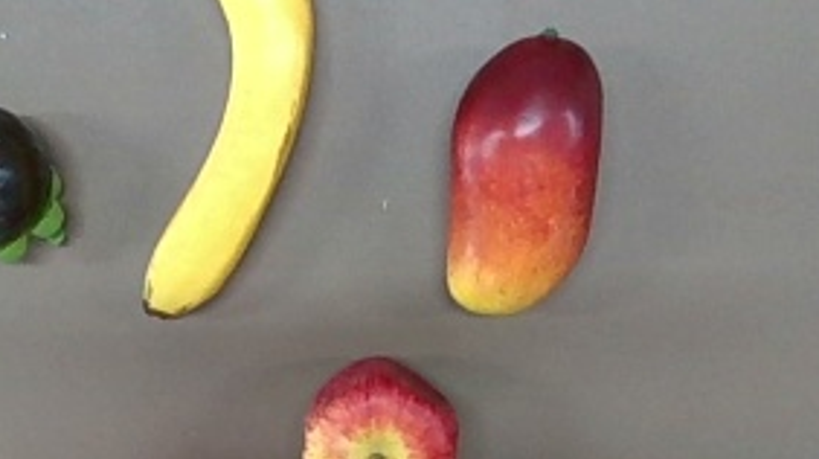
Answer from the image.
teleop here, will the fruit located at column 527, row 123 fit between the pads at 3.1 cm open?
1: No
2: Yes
1
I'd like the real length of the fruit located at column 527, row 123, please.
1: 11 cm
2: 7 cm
1
